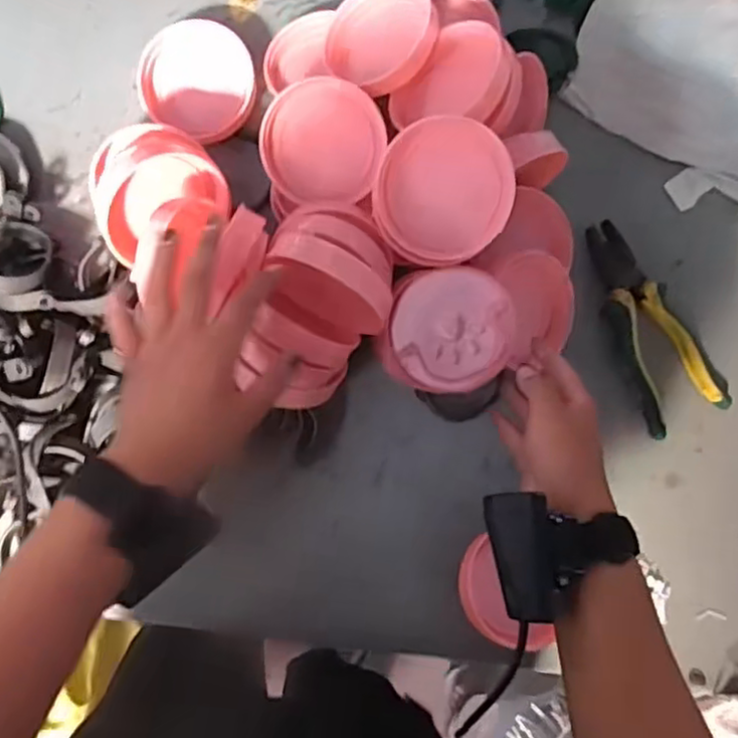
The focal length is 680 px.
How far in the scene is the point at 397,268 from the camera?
535 millimetres

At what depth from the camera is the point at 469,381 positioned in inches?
20.51

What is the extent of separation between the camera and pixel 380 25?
0.555m

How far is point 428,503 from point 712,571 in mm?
257

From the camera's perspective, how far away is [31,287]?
1.694ft

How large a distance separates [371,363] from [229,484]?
0.153 metres

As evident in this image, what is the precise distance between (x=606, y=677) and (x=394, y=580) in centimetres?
24.5

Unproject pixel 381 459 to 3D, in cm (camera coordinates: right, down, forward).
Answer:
(1.1, 7.8, 58.4)

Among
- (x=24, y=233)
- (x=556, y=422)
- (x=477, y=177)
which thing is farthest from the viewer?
(x=24, y=233)

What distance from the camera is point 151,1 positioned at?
0.605m

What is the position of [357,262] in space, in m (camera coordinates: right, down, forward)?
(-0.008, -0.075, 0.480)

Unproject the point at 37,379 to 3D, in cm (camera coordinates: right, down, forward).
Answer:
(-24.7, 0.8, 50.8)

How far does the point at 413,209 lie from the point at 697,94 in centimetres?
31.1

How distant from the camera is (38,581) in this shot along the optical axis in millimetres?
328

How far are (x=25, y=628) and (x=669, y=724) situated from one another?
320mm

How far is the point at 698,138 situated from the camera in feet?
2.051

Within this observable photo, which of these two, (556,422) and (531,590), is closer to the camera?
(531,590)

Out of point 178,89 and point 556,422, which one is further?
point 178,89

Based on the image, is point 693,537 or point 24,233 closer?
point 24,233

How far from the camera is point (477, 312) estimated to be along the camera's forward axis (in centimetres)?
51.0

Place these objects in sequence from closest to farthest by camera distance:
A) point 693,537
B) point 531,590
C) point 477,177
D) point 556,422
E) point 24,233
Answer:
point 531,590 → point 556,422 → point 477,177 → point 24,233 → point 693,537

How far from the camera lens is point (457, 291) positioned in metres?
0.511

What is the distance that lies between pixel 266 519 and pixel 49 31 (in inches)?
18.08
